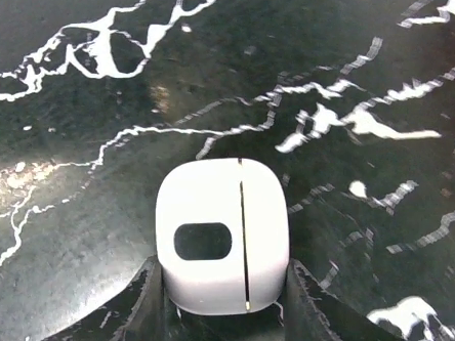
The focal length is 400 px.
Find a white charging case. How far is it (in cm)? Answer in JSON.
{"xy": [220, 237], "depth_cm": 12.8}
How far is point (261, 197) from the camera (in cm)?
13.1
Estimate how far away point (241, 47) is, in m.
0.156
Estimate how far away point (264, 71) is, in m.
0.157
